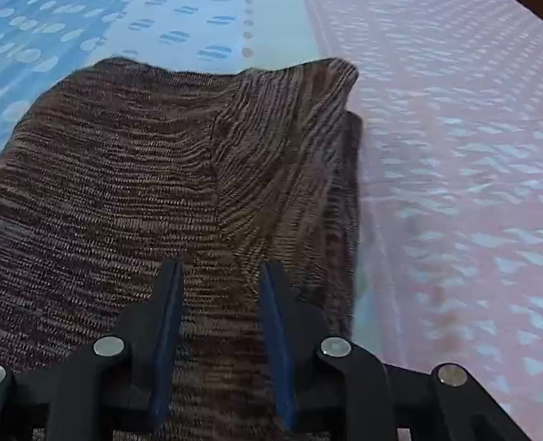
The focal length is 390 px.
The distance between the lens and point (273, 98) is 21.9 centimeters.
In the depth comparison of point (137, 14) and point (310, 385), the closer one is point (310, 385).
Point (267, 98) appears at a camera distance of 22.0 centimeters.
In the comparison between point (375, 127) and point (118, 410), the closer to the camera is point (118, 410).
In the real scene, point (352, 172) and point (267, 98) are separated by 6.5 centimeters, point to point.
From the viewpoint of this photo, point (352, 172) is 21.4 centimeters away.
